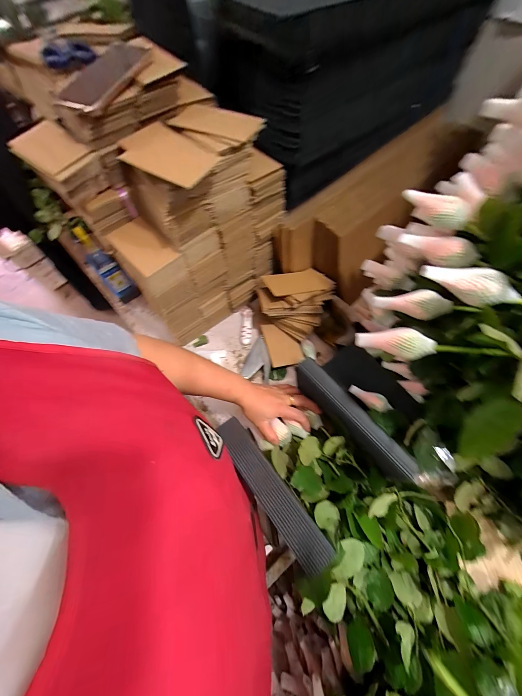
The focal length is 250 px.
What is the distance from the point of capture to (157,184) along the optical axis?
1.213 feet

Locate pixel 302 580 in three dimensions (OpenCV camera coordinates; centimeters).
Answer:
(5.4, 30.1, 32.7)

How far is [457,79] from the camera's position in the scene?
0.641 meters

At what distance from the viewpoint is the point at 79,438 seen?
155 mm

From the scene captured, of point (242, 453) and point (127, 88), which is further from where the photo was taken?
point (127, 88)

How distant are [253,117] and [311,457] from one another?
608 millimetres

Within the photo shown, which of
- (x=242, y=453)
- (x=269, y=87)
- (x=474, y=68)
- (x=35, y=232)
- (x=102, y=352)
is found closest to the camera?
(x=102, y=352)

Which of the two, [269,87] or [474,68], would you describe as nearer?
[269,87]

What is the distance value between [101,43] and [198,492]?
0.787 m

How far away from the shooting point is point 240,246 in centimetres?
54.6

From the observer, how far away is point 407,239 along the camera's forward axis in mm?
321

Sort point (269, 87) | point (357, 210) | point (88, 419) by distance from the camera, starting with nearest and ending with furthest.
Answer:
point (88, 419) < point (269, 87) < point (357, 210)

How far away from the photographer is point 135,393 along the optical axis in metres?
0.209

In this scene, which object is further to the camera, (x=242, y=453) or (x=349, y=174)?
(x=349, y=174)

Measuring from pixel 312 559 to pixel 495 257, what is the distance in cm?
40.4

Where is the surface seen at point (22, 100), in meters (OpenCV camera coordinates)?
(-0.832, -0.860, 0.879)

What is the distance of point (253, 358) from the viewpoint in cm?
60.1

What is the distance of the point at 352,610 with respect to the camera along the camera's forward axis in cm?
38.3

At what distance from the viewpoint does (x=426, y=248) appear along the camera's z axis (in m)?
0.309

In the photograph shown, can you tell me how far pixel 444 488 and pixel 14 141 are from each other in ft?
3.186

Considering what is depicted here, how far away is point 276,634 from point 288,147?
1058 mm

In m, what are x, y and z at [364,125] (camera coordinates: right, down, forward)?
(0.236, -0.504, 0.572)

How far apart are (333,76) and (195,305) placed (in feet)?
1.561
